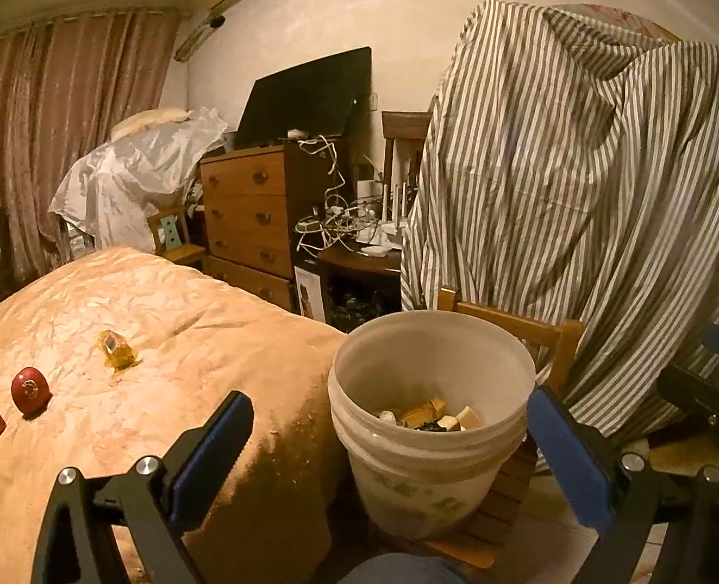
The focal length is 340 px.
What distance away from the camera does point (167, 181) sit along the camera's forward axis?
1.77 meters

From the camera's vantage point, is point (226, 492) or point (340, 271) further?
point (340, 271)

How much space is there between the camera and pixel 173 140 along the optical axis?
182.0cm

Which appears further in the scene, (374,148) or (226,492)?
(374,148)

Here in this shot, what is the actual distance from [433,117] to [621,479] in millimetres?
989

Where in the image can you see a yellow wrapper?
(114,350)

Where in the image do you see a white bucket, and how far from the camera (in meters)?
(432, 422), 0.496 meters

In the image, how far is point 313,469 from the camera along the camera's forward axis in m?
0.37

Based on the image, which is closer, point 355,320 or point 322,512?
point 322,512

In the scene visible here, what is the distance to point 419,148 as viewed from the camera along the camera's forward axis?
125.3 cm

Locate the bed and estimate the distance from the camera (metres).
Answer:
(143, 378), 0.404 metres

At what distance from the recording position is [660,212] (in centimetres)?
52.4

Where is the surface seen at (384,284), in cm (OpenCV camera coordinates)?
(8.0, -2.5, 107.0)

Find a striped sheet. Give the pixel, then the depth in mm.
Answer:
[605, 188], 609 mm

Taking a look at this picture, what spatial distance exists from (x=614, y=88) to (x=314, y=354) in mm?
977

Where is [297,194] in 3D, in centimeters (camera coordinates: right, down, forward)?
(-26.2, -40.4, 133.1)

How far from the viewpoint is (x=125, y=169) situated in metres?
1.57

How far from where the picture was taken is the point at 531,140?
2.257 feet

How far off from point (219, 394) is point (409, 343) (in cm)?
28.3

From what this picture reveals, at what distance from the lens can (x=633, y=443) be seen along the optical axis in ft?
2.15

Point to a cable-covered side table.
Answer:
(352, 257)

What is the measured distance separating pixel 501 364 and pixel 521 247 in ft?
1.45
